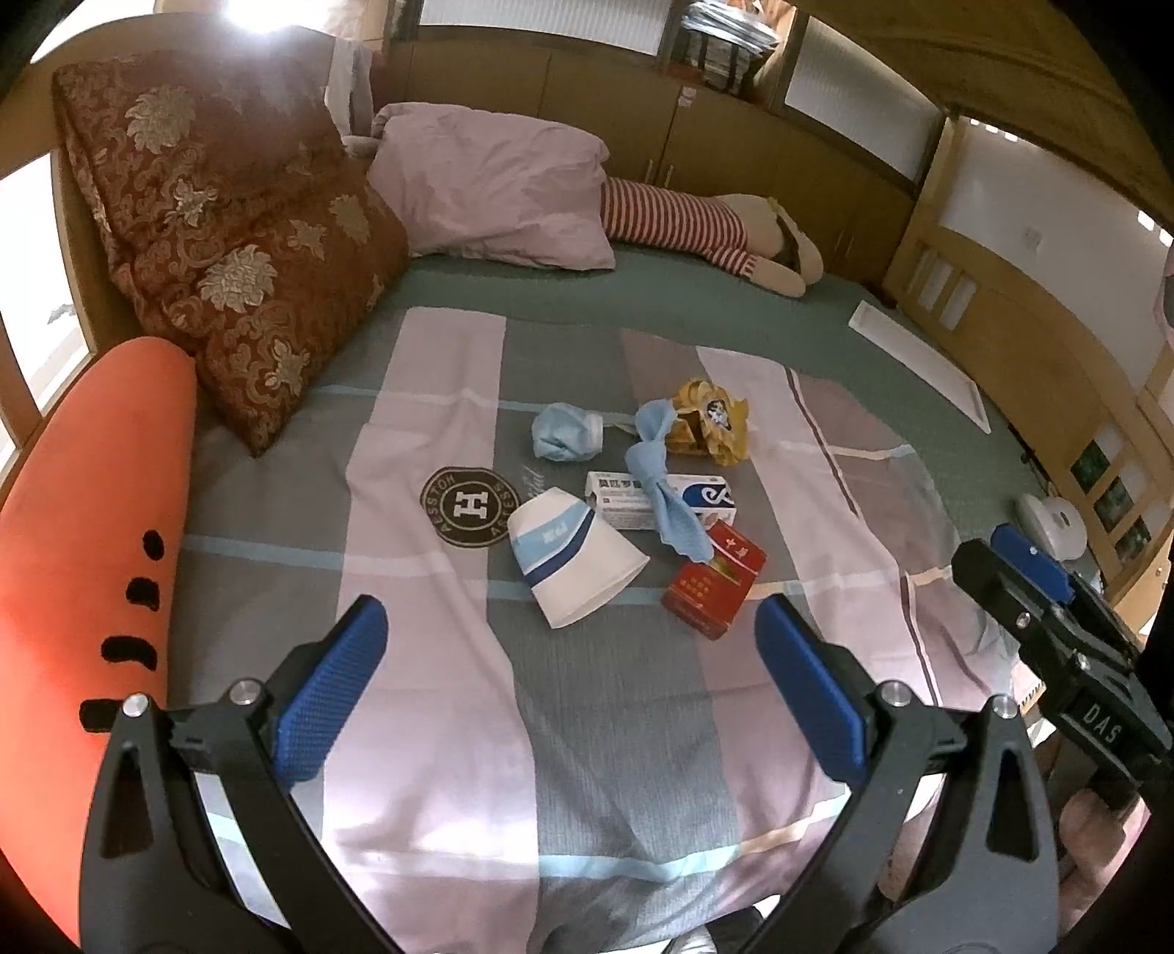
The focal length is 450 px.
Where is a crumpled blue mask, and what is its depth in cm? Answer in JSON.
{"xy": [566, 434], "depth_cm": 38.9}
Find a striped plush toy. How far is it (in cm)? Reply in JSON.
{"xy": [698, 228], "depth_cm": 93.3}
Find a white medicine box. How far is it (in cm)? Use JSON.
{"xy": [624, 505], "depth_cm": 36.5}
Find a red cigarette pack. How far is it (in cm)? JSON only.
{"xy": [716, 588], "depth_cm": 32.8}
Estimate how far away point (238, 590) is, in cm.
25.8
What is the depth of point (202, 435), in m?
0.336
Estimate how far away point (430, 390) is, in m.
0.448
